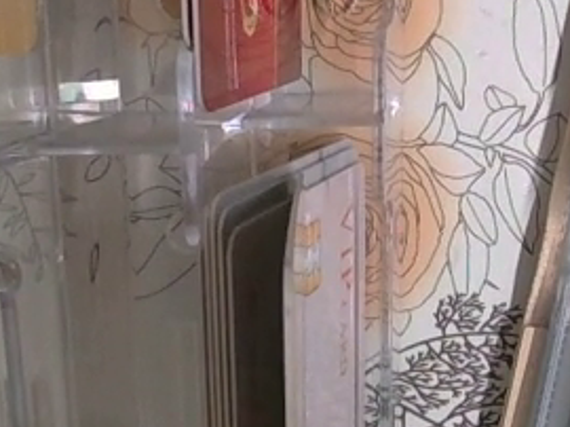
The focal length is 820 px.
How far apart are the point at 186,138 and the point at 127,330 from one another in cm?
4.1

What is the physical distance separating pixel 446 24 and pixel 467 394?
71 mm

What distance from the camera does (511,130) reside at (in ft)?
0.493

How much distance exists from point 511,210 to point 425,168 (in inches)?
0.71

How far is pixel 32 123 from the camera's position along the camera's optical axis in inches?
6.02

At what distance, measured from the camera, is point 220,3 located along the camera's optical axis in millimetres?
99

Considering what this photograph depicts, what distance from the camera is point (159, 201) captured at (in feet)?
0.510

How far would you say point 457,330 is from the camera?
0.524 ft

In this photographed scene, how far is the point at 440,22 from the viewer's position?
0.479 feet

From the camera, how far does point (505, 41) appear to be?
146 millimetres

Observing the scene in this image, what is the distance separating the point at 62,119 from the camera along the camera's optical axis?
15.2 centimetres

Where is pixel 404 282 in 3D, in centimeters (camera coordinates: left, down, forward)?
(-2.3, 1.3, 15.8)

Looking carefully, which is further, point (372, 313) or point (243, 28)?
point (372, 313)

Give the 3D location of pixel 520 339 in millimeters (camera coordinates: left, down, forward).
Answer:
(-45, 24, 157)

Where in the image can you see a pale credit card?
[321,256]

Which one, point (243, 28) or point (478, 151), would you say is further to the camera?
point (478, 151)
